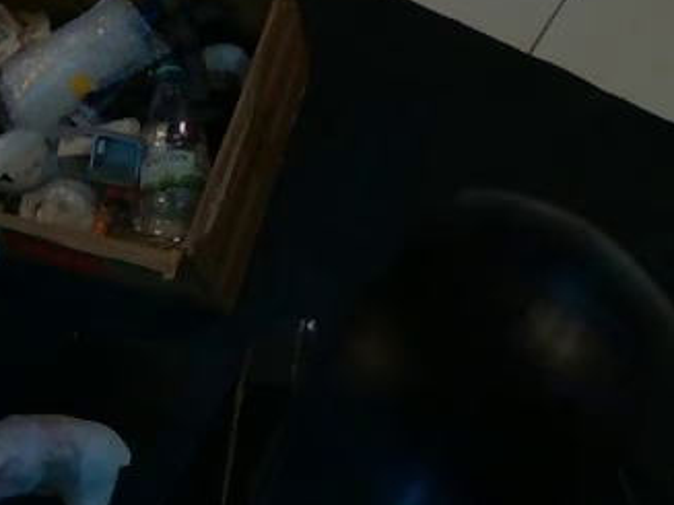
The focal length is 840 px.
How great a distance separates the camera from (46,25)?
751 mm

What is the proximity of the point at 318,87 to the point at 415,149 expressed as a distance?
0.354 feet

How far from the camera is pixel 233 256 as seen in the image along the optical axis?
65.7cm

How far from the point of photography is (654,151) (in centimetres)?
70.0

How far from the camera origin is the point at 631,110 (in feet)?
2.356

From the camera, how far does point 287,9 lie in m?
0.629

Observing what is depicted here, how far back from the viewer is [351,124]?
734 mm

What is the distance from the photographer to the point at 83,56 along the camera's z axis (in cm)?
65.2

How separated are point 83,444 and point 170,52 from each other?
31.1 cm

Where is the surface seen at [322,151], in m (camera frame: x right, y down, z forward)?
(-0.014, -0.089, 0.726)

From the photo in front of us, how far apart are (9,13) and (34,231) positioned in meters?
0.307

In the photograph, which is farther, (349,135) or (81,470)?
(349,135)

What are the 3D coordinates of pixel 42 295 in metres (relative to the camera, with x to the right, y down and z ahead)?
(-0.253, 0.037, 0.707)

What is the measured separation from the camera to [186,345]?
26.81 inches

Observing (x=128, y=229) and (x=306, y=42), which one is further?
(x=306, y=42)

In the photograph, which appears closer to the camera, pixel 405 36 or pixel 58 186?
pixel 58 186

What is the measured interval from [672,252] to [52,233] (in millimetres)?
474

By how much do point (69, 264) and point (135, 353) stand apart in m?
0.090

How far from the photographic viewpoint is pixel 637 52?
74.0cm

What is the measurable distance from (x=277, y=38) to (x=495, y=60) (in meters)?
0.227

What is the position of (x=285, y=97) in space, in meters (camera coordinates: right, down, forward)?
(-0.044, -0.128, 0.682)
